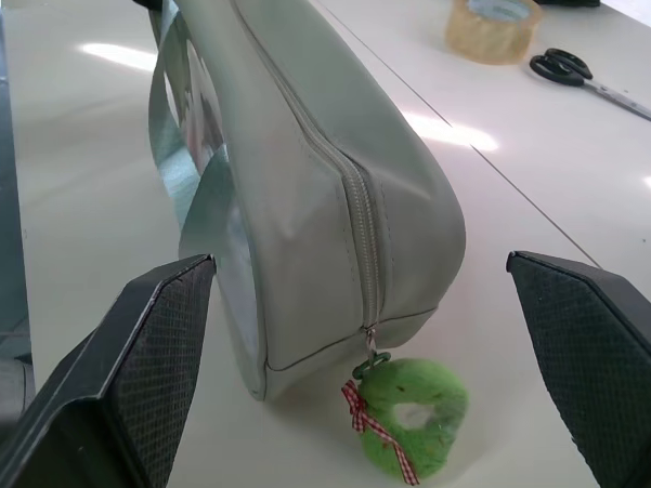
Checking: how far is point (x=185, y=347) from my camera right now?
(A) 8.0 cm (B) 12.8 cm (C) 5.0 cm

(A)

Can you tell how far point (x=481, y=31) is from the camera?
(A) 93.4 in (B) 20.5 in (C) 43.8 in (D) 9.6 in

(B)

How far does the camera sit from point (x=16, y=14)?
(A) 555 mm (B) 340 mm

(A)

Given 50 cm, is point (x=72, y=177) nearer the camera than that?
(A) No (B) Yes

(B)

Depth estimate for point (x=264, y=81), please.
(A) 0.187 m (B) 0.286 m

(A)

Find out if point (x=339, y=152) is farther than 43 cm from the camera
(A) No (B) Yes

(A)

